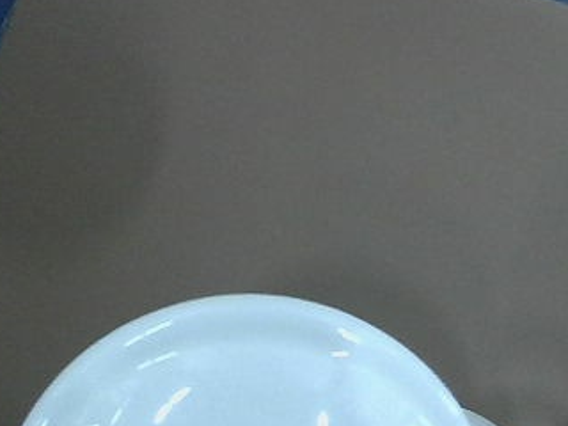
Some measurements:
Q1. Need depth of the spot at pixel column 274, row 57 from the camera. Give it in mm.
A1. The depth of the spot at pixel column 274, row 57 is 360 mm.

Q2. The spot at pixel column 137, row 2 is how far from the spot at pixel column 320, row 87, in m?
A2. The actual distance between the spot at pixel column 320, row 87 and the spot at pixel column 137, row 2 is close to 0.089 m.

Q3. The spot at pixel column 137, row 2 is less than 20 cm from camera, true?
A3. No.

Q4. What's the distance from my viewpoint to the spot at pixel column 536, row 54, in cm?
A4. The range from the camera to the spot at pixel column 536, row 54 is 37.4 cm.

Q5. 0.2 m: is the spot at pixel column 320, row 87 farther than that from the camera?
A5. Yes.

